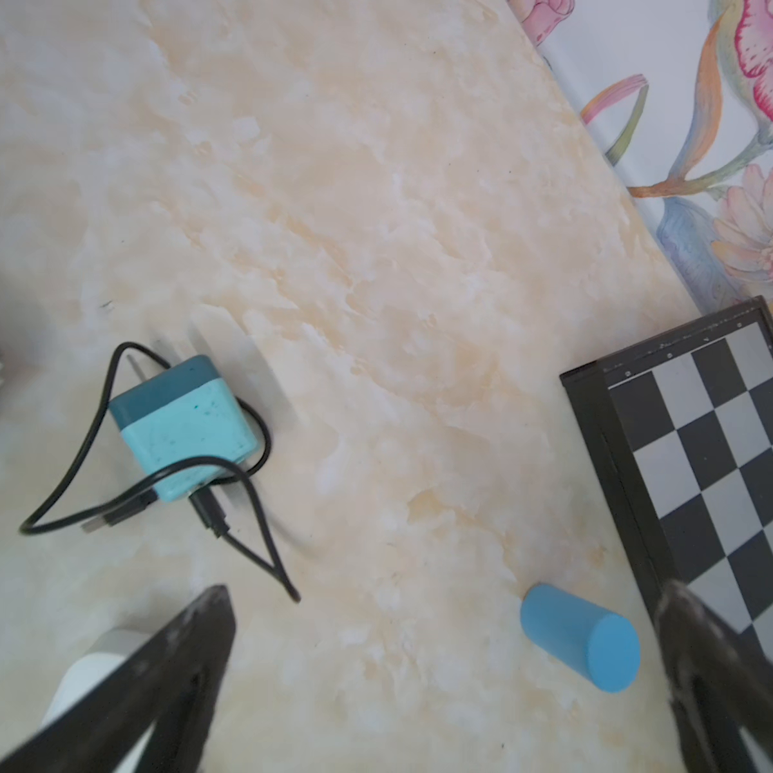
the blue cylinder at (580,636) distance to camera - 19.7 cm
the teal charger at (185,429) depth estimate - 17.6 cm
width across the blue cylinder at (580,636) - 3.2 cm
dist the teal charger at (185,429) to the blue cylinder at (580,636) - 19.2 cm
